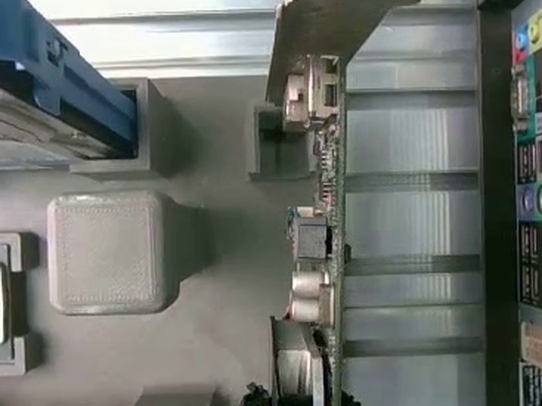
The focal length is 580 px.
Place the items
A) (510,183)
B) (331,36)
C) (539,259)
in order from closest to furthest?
1. (331,36)
2. (539,259)
3. (510,183)

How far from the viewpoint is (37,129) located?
0.570 ft

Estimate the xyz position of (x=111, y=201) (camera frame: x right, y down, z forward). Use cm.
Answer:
(-3.7, 0.0, 13.5)

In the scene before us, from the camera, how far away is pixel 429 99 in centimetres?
28.2

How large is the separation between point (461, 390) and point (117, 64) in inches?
9.05

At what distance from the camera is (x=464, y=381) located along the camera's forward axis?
0.908 feet

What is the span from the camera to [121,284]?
0.439 feet

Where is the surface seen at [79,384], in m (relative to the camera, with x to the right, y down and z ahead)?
(-0.091, 0.087, 0.272)

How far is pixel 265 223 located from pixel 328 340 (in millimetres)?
145

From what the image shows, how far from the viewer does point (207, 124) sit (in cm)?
27.7

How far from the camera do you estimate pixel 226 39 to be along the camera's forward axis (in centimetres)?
28.4

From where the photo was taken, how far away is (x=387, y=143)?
282mm

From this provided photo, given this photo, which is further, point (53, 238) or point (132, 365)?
point (132, 365)

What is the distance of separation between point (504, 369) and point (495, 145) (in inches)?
4.04

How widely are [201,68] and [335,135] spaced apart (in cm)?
16.5

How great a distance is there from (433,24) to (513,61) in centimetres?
4.3

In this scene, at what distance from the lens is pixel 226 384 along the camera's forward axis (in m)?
0.273

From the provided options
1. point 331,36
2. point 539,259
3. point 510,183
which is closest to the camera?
point 331,36

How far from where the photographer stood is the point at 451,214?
0.280 meters

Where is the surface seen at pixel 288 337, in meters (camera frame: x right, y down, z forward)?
(0.004, 0.033, 0.139)

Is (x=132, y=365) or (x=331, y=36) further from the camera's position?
(x=132, y=365)

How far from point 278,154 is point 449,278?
0.103m
